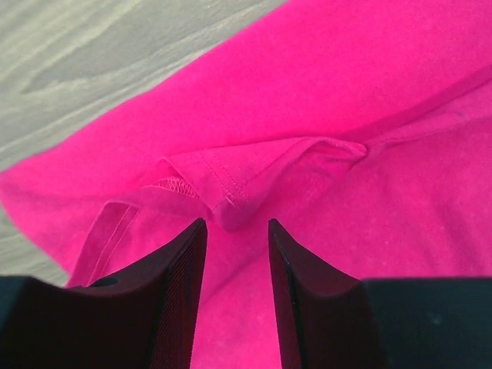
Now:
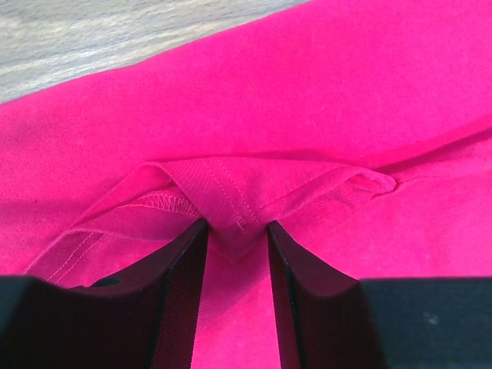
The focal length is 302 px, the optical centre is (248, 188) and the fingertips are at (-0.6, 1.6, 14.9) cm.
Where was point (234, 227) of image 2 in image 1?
[225, 202]
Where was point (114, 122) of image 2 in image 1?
[140, 132]
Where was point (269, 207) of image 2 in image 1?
[252, 181]
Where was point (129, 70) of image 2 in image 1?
[147, 94]
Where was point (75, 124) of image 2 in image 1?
[117, 137]
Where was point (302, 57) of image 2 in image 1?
[269, 58]
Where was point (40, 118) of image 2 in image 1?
[97, 136]
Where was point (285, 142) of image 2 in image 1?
[267, 128]
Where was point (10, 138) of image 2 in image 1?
[81, 152]
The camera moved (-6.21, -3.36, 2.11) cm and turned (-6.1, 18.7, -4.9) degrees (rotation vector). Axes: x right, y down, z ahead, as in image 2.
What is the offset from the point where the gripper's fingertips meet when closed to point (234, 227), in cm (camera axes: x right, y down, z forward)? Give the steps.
In image 1: (225, 202)
Lens distortion: small
With the camera's turn undone = (225, 202) rotated by (6.1, -18.7, 4.9) degrees = (120, 163)
Shift in x = 120 - 234 = -114 px
Pixels from centre = 120 - 248 = -128 px
Depth = (focal length · move right - pixels from centre · move ahead) / shift = (302 · (-6.21) - (-128) · 2.11) / (-114) = (-1875.42 - (-270.08)) / (-114) = -1605.34 / (-114) = 14.1 cm
Right of the camera = (x - centre x) · depth / focal length = (234 - 248) · 14.1 / 302 = -0.7 cm
Down from the camera = (y - centre y) · depth / focal length = (227 - 188) · 14.1 / 302 = 1.8 cm
Offset = (right, down, depth) - fingertips = (-0.7, 1.8, 14.1) - (-0.6, 1.6, 14.9) = (-0.1, 0.2, -0.8) cm
Between the fingers? yes
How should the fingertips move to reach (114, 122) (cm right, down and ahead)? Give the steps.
In image 1: (140, 132)
Lens distortion: small
With the camera's turn undone = (140, 132) rotated by (6.1, -18.7, 4.9) degrees = (11, 66)
Shift in x = 11 - 114 = -103 px
Pixels from centre = 11 - 248 = -237 px
Depth = (focal length · move right - pixels from centre · move ahead) / shift = (302 · (-6.21) - (-237) · 2.11) / (-103) = (-1875.42 - (-500.07)) / (-103) = -1375.35 / (-103) = 13.4 cm
Right of the camera = (x - centre x) · depth / focal length = (114 - 248) · 13.4 / 302 = -5.9 cm
Down from the camera = (y - centre y) · depth / focal length = (122 - 188) · 13.4 / 302 = -2.9 cm
Offset = (right, down, depth) - fingertips = (-5.9, -2.9, 13.4) - (-0.6, 1.6, 14.9) = (-5.3, -4.5, -1.5) cm
Between the fingers? no
